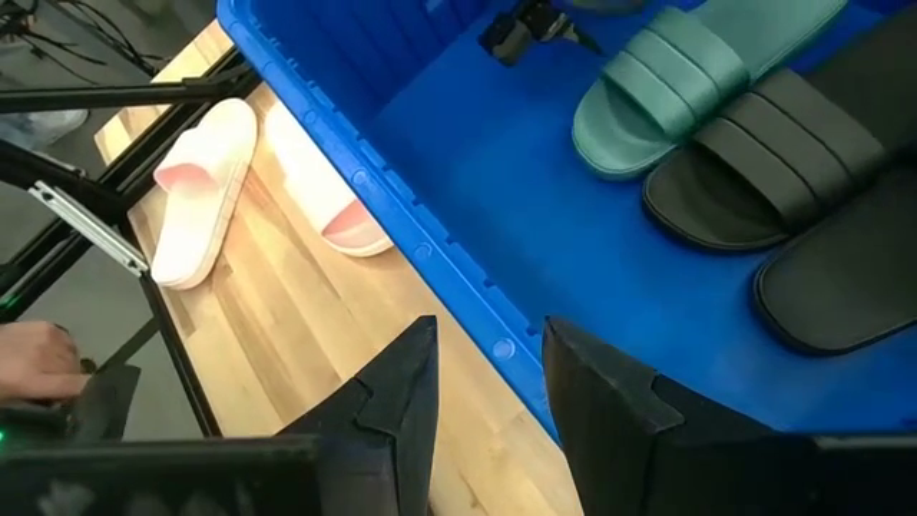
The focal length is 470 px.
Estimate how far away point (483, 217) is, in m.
0.45
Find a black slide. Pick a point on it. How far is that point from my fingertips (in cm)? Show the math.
Where the fingertips would meet: pixel (503, 335), depth ≈ 10.9 cm
Black slide: pixel (794, 148), depth ≈ 31.9 cm
Ahead = object depth - fingertip depth = 31.9 - 10.9 = 21.0 cm
Right of the fingertips ≈ 22.1 cm
Down from the fingertips ≈ -9.2 cm
Distance = √(ahead² + right² + down²) = √(21.0² + 22.1² + (-9.2)²) = 31.8 cm
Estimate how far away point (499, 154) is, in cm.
46.9
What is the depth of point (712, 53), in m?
0.35
